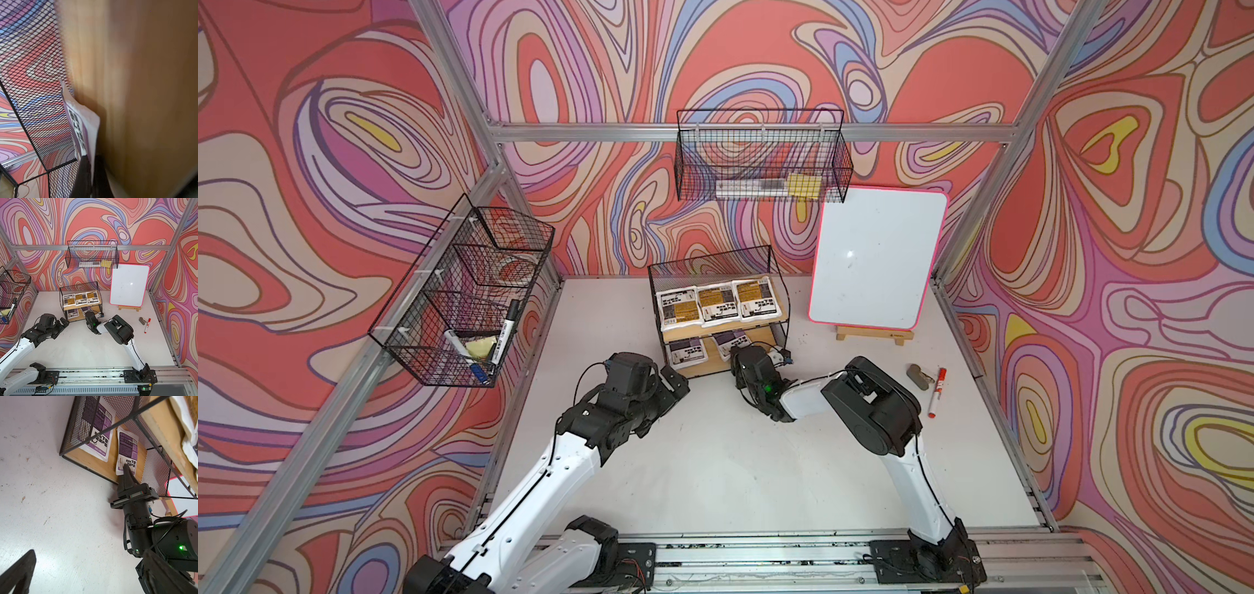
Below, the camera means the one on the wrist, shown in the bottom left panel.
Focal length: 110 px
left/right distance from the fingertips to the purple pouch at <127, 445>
Right 0.106 metres.

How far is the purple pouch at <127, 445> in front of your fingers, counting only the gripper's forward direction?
Around 0.268 metres.

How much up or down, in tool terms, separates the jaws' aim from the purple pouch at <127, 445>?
Up 0.060 metres.

